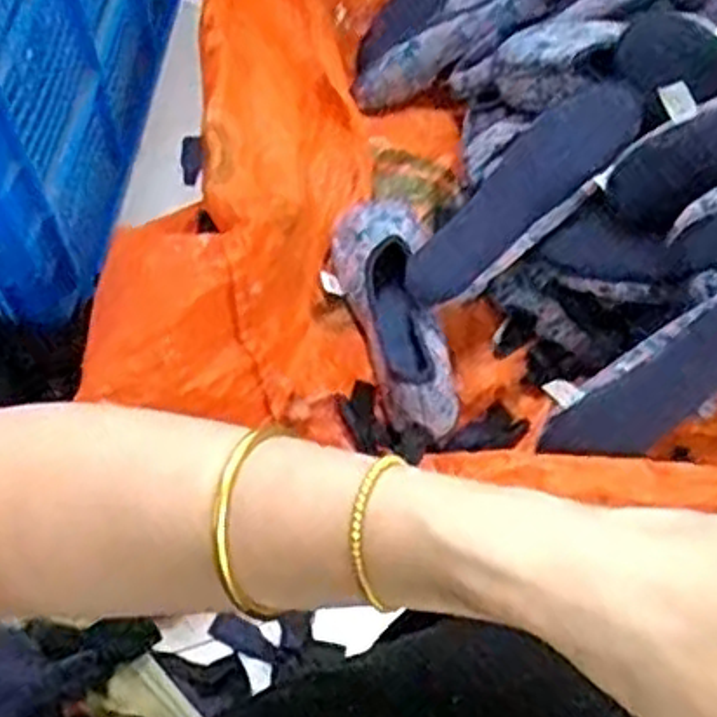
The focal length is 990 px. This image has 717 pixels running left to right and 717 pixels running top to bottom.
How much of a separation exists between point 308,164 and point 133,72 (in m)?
0.222

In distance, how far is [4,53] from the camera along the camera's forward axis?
782 millimetres

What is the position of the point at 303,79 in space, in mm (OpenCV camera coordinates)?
(-61, -310, 1092)

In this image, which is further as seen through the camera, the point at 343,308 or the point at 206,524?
the point at 343,308

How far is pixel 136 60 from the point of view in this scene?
3.466 feet

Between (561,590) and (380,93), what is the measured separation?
36.37 inches

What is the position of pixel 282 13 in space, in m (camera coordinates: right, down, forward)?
(-0.090, -0.411, 1.167)

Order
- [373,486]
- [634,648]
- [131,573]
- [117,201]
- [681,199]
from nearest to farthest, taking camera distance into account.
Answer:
[634,648]
[373,486]
[131,573]
[681,199]
[117,201]

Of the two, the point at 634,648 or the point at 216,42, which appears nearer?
the point at 634,648

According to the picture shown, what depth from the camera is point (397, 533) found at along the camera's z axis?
267mm

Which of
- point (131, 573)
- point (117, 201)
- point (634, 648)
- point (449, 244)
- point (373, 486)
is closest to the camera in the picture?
point (634, 648)

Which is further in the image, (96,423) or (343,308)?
(343,308)

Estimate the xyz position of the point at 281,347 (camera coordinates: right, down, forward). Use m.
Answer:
(-0.067, -0.010, 0.857)

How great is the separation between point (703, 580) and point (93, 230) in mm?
865

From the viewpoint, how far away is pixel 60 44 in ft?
2.910

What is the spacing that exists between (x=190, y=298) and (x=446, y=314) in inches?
10.95

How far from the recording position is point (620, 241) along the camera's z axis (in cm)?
89.1

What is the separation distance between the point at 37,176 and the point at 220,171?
160 millimetres

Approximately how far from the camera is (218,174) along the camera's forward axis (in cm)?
89.6

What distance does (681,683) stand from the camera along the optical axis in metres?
0.238

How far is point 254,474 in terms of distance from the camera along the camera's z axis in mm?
296

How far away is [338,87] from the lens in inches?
43.33

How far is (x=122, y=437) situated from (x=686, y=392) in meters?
0.634
